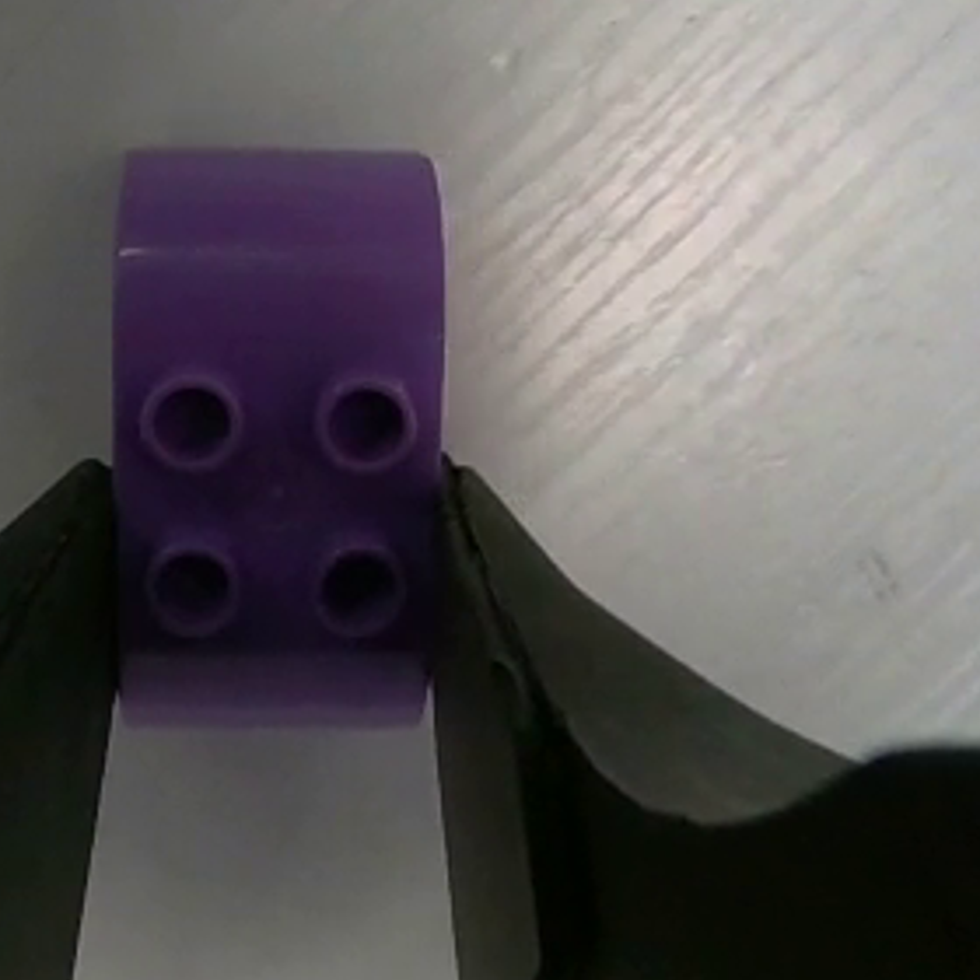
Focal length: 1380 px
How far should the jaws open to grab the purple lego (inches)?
1.2 inches
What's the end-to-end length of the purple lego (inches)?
2.2 inches
